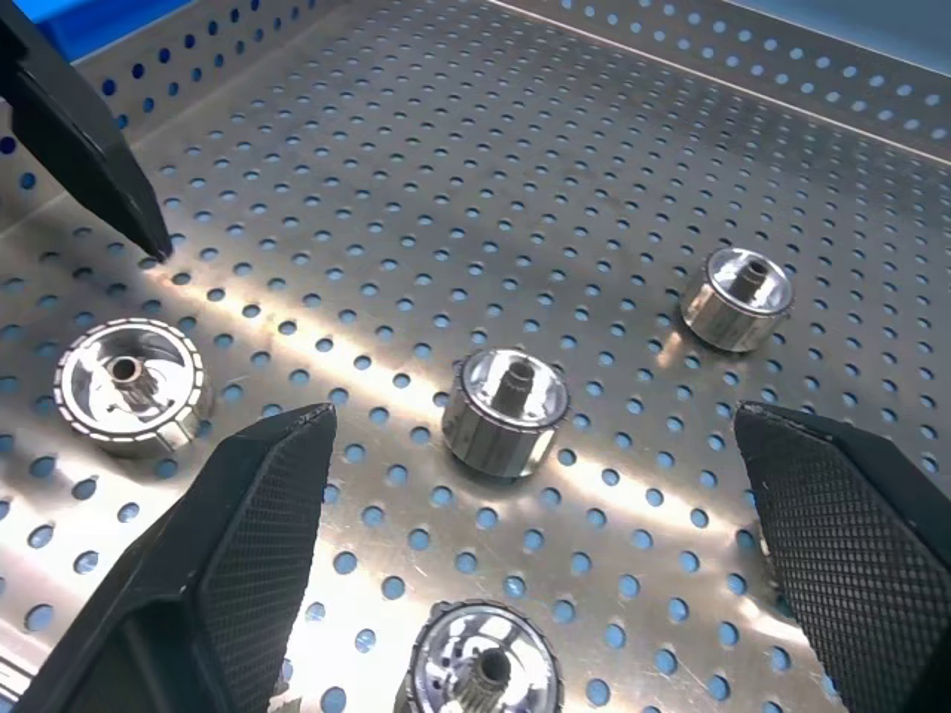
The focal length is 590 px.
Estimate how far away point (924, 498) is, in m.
0.067
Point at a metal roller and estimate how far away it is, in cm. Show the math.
Pixel: (507, 409)
Edge pixels: (477, 468), (528, 356)
Apparent size = √((528 - 477)² + (468 - 356)²) = 123 px
Physical size ≈ 3.9 cm
Distance = focal length · physical size / apparent size = 590 · 3.9 / 123 = 18.7 cm
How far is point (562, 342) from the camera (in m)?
0.240
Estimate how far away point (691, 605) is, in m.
0.182
